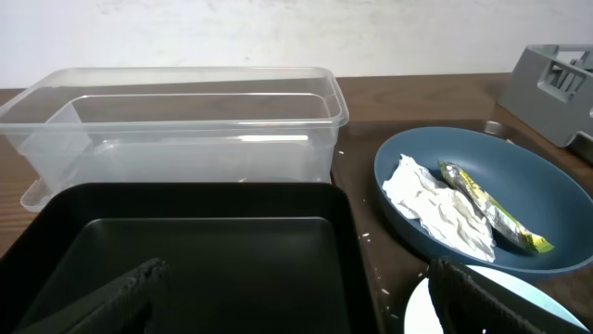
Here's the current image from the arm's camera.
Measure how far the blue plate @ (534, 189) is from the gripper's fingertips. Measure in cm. 34.3 centimetres
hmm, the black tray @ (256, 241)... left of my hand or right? Left
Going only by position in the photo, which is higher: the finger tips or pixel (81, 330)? The finger tips
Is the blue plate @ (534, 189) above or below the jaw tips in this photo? Above
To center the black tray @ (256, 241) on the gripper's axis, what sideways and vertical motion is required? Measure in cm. Left by 4.0 centimetres; down by 11.7 centimetres
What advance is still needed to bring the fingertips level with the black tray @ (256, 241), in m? 0.154 metres
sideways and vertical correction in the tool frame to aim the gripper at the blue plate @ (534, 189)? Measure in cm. Right by 25.5 centimetres; down by 9.2 centimetres
